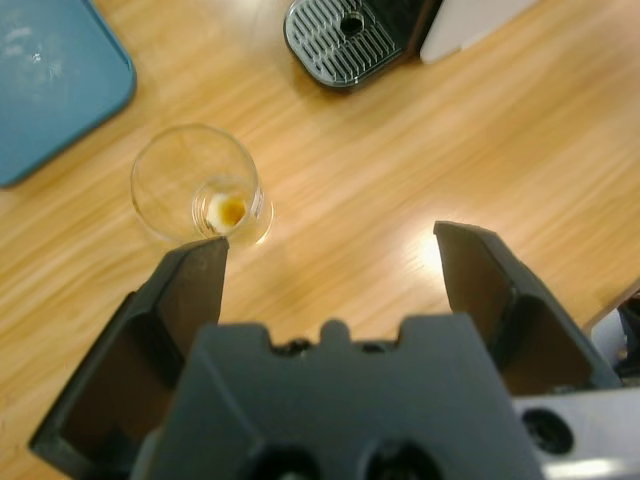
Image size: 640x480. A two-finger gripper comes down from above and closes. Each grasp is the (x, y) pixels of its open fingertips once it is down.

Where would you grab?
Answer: [[151, 137], [195, 173]]

